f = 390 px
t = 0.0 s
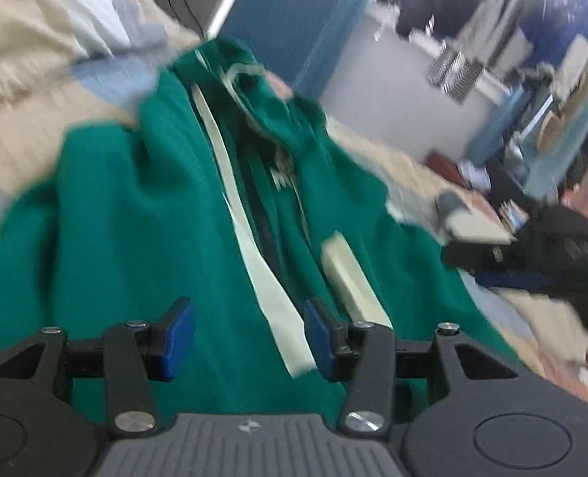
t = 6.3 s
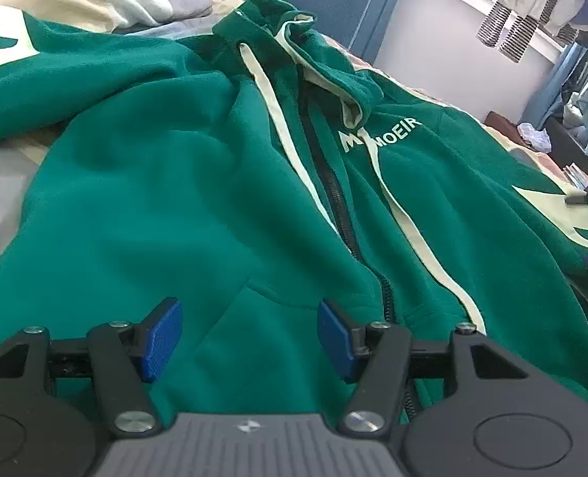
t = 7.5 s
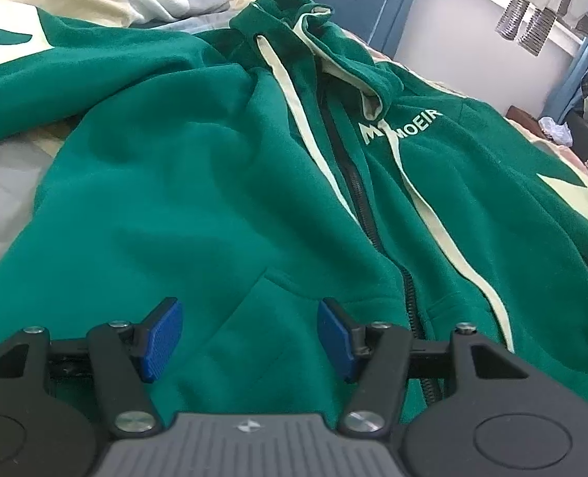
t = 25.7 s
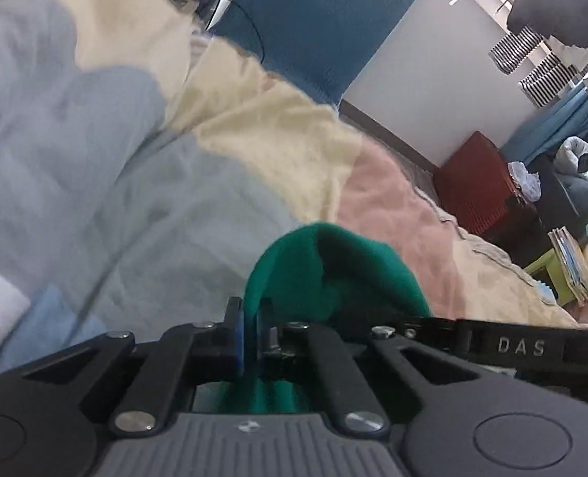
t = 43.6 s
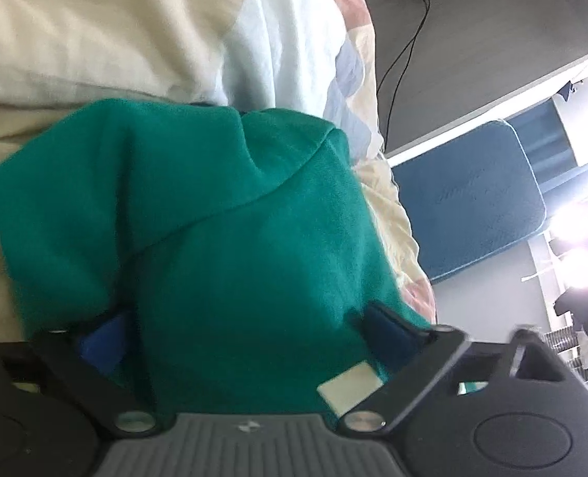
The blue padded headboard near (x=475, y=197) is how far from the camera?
about 111.6 centimeters
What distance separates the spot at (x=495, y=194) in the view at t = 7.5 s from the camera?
about 36.2 centimeters
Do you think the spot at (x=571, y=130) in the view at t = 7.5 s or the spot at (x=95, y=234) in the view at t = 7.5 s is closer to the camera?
the spot at (x=95, y=234) in the view at t = 7.5 s
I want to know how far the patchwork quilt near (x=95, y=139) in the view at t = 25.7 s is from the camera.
about 18.6 centimeters
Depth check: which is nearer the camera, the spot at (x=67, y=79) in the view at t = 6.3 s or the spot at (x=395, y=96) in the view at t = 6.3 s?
the spot at (x=67, y=79) in the view at t = 6.3 s
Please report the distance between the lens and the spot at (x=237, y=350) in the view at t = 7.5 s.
about 18.5 centimeters
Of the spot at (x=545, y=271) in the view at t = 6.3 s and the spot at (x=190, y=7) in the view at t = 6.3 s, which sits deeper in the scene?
the spot at (x=190, y=7) in the view at t = 6.3 s
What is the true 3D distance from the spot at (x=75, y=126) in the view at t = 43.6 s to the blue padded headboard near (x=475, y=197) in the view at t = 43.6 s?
about 119.4 centimeters
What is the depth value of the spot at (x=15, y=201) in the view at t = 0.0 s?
about 23.4 centimeters
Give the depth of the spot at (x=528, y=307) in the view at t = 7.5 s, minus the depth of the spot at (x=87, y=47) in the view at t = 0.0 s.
-17.8 centimeters
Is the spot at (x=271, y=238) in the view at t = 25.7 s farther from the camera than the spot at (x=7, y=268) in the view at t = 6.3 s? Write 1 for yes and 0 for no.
1
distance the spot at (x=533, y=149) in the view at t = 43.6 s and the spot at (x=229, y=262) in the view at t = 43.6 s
about 205.8 centimeters
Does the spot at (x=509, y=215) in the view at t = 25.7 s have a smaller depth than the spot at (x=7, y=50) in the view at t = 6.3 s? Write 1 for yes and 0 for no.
0
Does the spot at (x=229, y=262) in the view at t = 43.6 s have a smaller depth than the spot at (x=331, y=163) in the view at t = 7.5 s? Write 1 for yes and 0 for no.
1
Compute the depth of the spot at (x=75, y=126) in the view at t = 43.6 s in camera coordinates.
about 11.0 centimeters
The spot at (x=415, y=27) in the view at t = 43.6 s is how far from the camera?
about 107.6 centimeters
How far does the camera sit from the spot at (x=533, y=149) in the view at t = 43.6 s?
about 168.5 centimeters
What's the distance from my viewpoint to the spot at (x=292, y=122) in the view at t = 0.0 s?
about 52.3 centimeters
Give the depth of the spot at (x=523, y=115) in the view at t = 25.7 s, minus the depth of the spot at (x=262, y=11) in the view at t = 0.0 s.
67.1 centimeters
